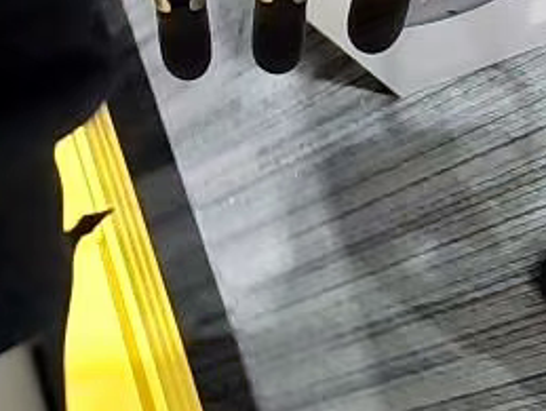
- Please tell me the depth of the spot at (195, 275) as seen from the camera.
a) 25 cm
b) 66 cm
c) 40 cm
d) 15 cm
- b
- Checking: how far is the spot at (171, 365) from my camera right now?
a) 48 cm
b) 94 cm
- a
- Determine the additional camera distance of the spot at (429, 374) over the spot at (13, 346).
a) 50 cm
b) 79 cm
c) 32 cm
- a
- Depth estimate for the spot at (393, 123), please.
a) 57 cm
b) 34 cm
- a
- Taking depth into account, what's the distance between the spot at (393, 123) and the spot at (171, 365)?
a) 218 cm
b) 56 cm
c) 110 cm
d) 28 cm
- d
